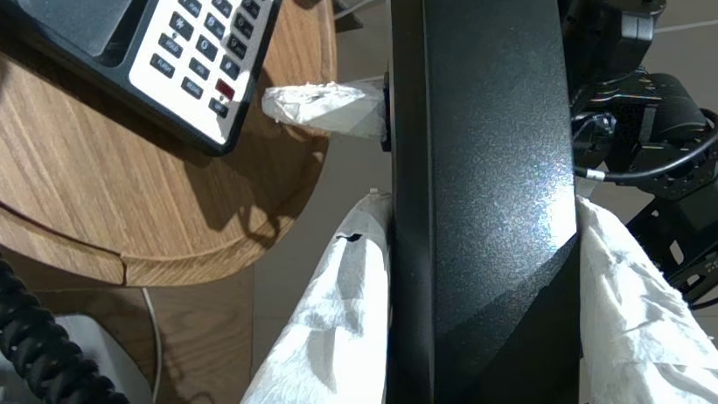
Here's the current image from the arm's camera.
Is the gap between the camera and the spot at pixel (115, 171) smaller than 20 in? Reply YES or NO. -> YES
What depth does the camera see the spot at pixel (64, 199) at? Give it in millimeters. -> 314 mm from the camera.
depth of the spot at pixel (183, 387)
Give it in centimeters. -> It's about 118.3 cm away.
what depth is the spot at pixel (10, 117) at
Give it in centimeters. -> Estimated at 29.4 cm.
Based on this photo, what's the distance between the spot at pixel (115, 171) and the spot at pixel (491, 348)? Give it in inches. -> Somewhere around 11.8 in.
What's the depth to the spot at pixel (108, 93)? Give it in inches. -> The spot at pixel (108, 93) sits about 12.3 in away.
